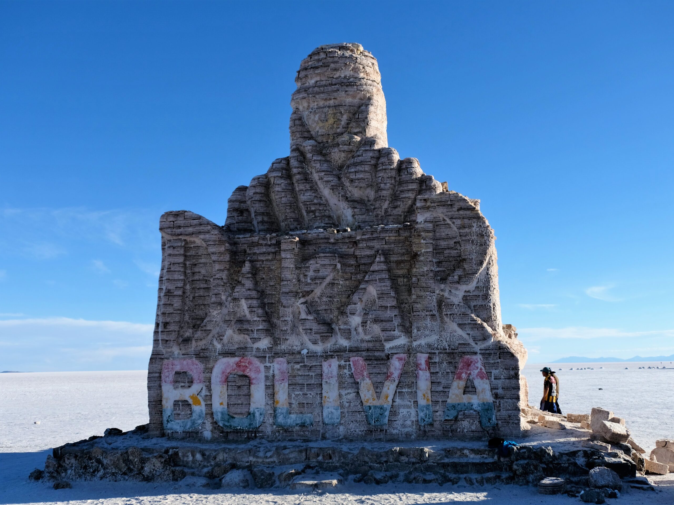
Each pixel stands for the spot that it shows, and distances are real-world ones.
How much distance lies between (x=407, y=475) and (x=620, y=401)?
2740 cm

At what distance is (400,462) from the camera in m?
12.5

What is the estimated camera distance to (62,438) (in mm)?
21902

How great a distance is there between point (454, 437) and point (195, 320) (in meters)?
7.79

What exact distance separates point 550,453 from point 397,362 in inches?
161

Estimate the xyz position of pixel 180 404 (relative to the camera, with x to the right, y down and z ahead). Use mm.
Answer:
(-4312, 4185, 14708)

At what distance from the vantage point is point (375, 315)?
46.7 ft

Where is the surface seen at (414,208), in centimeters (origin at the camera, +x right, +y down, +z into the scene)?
(221, -124, 1515)

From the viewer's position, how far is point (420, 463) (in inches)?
487

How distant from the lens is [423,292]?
14.1 m

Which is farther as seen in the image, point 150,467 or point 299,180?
point 299,180

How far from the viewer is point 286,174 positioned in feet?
57.0

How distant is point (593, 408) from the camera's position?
13923mm

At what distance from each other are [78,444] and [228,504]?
19.4 ft

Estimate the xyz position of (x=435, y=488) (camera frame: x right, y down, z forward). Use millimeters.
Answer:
(2186, 5226, 11842)

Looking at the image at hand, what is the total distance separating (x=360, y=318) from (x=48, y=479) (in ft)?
30.4

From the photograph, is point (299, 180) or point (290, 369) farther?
point (299, 180)

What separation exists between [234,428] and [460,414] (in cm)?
592

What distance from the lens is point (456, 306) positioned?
13.9 m

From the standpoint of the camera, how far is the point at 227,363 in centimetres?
1464
